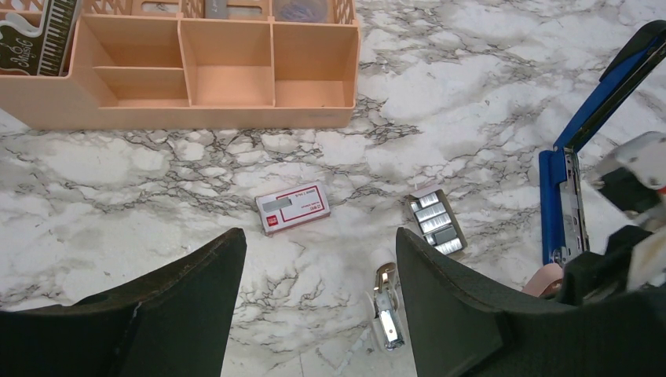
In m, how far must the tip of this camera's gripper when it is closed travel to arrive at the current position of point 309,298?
0.200

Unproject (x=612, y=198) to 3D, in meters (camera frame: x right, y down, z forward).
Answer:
(0.142, 0.003, 0.173)

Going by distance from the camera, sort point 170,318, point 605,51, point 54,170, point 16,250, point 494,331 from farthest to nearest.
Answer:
point 605,51 > point 54,170 > point 16,250 > point 170,318 > point 494,331

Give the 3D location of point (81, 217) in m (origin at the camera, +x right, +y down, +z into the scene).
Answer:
(-0.242, 0.024, 0.320)

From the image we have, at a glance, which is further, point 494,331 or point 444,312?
point 444,312

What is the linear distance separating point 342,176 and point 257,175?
0.296 ft

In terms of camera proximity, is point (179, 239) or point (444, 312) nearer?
point (444, 312)

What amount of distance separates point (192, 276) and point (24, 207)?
33.8 centimetres

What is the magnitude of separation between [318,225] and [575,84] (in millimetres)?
404

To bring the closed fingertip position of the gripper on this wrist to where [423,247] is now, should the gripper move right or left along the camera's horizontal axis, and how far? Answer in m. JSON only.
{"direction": "right", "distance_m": 0.038}

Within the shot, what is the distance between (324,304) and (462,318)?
27.3cm

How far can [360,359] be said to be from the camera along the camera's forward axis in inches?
12.60

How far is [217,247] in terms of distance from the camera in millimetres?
118

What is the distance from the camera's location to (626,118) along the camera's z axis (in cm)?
45.5

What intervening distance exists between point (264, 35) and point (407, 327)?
12.33 inches

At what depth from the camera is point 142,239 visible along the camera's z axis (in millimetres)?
322

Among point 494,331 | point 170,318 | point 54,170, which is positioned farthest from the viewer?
point 54,170

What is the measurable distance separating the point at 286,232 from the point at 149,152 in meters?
0.163

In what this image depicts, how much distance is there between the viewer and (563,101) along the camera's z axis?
17.61 inches

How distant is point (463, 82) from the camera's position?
432 mm

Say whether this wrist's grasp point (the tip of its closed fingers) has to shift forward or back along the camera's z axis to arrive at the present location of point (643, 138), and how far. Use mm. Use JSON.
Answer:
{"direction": "forward", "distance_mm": 22}

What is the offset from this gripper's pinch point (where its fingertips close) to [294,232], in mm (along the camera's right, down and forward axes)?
(-35, 21, 197)

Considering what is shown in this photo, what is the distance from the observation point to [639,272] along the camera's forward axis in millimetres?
175

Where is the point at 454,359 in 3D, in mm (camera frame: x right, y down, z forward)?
(27, 38, 77)

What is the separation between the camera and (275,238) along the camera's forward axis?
1.120ft

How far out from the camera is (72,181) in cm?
32.8

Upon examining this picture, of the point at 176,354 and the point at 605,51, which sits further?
the point at 605,51
